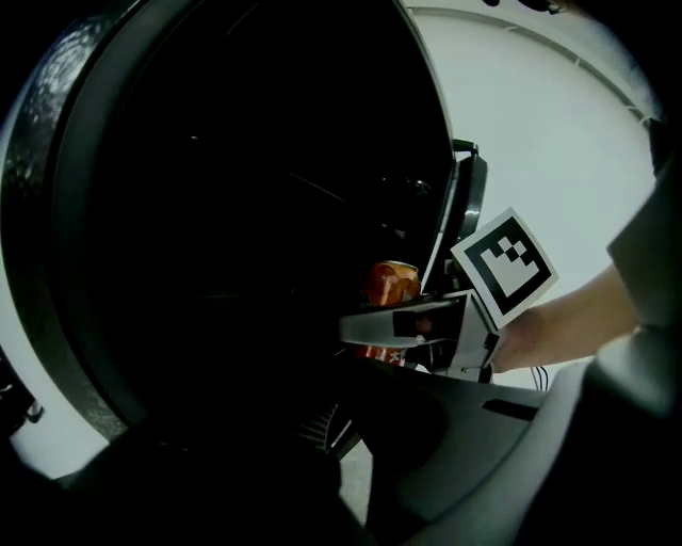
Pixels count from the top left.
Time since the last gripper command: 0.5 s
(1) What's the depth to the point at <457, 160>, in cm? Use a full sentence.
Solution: The point at <457, 160> has a depth from the camera of 22.7cm.
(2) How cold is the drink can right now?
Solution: Can't tell from a photo.
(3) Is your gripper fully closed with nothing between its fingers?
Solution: No, it's open around something.
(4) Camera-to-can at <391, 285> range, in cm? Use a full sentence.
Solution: The estimated depth of the can at <391, 285> from the camera is 14.5cm.
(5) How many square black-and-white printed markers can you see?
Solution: One.
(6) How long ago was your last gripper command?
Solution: My last gripper command was 0.5 s ago.
